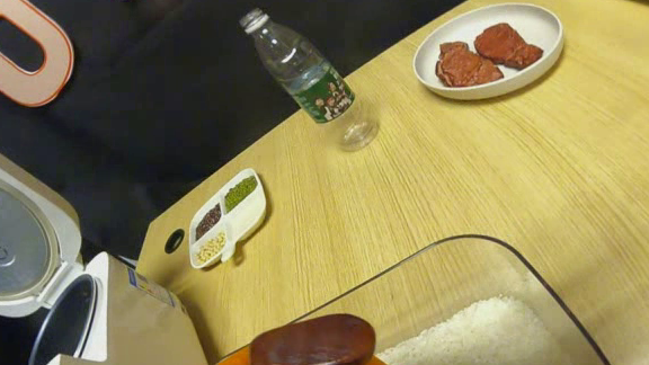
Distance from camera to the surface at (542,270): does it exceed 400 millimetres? no
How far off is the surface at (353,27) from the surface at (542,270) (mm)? Around 590 millimetres.
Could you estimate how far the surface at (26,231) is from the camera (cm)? The surface at (26,231) sits about 34.8 centimetres away.
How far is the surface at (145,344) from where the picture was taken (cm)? About 27.8 centimetres.
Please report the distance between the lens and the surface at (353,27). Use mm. It's roughly 641 millimetres from the lens.
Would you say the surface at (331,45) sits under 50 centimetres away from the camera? no
